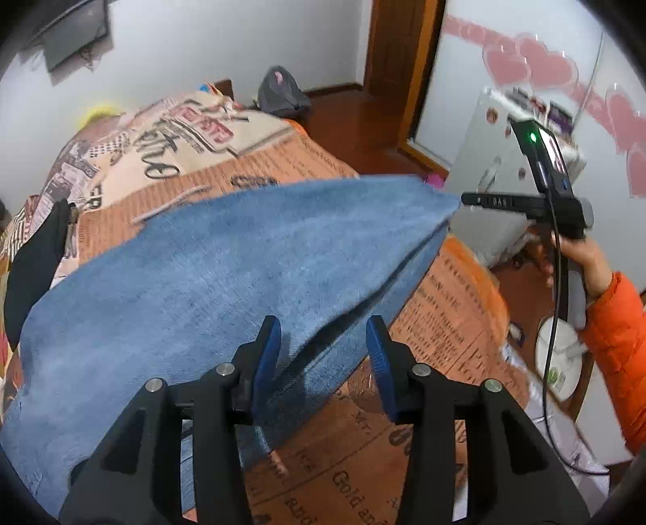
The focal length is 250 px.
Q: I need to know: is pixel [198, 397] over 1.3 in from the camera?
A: Yep.
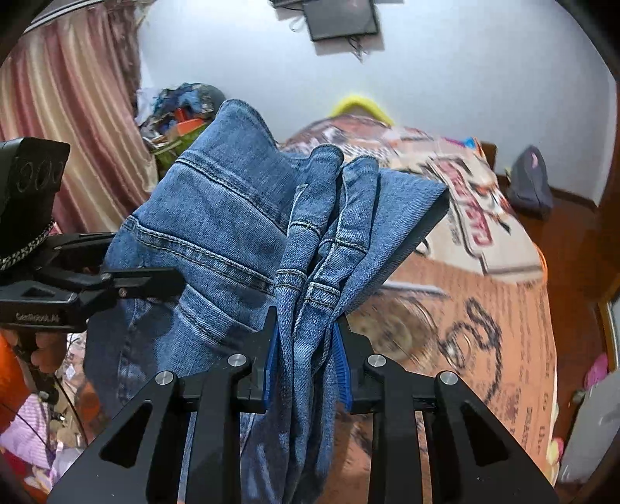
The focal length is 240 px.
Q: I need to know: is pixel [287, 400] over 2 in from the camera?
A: Yep.
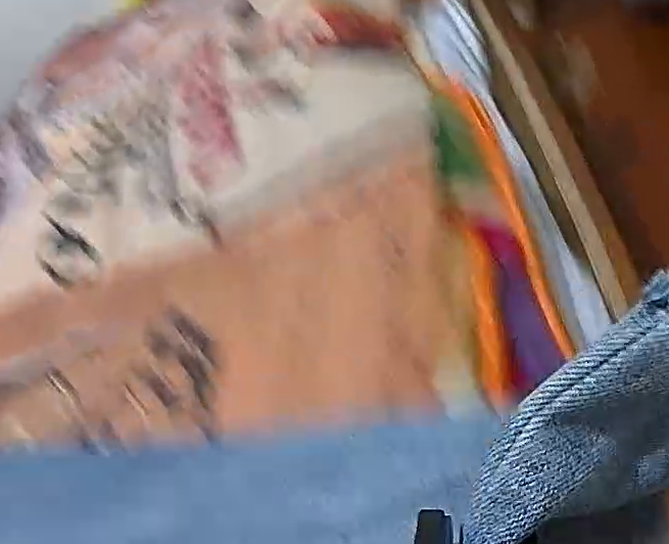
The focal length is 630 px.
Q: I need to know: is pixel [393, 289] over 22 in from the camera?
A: Nope.
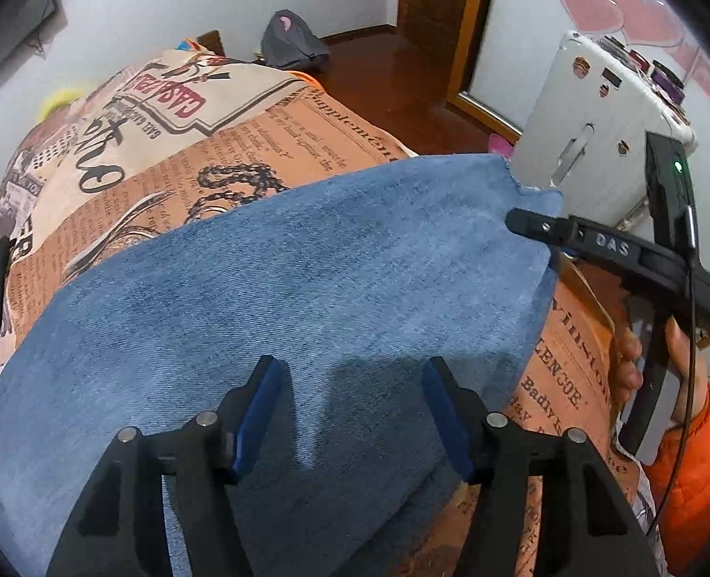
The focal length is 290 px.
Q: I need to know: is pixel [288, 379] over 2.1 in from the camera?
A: Yep.
